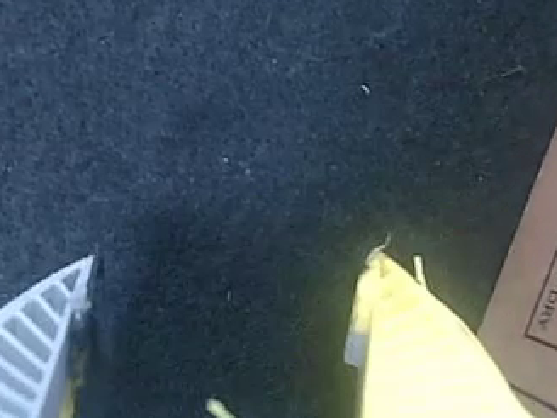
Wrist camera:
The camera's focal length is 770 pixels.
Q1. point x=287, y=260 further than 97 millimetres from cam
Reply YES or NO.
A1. YES

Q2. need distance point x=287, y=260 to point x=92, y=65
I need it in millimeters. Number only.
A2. 52

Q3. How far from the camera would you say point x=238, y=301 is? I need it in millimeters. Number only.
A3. 148

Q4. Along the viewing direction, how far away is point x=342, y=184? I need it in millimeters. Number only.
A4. 151

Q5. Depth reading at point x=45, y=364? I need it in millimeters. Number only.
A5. 96

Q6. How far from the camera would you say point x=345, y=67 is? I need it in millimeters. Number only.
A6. 150

